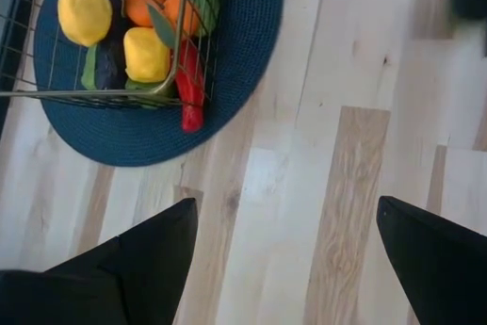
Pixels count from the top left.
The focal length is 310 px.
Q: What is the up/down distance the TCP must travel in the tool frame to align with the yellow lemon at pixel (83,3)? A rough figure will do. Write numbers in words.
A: up by ninety-nine millimetres
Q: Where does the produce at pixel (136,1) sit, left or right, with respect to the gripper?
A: left
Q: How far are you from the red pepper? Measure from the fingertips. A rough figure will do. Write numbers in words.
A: two hundred forty-seven millimetres
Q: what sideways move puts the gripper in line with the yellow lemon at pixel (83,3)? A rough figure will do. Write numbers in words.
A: left by one hundred eighty-eight millimetres
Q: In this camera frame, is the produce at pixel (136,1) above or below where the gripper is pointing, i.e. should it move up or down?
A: up
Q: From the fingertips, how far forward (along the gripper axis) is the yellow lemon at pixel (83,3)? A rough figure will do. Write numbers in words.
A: two hundred forty-two millimetres
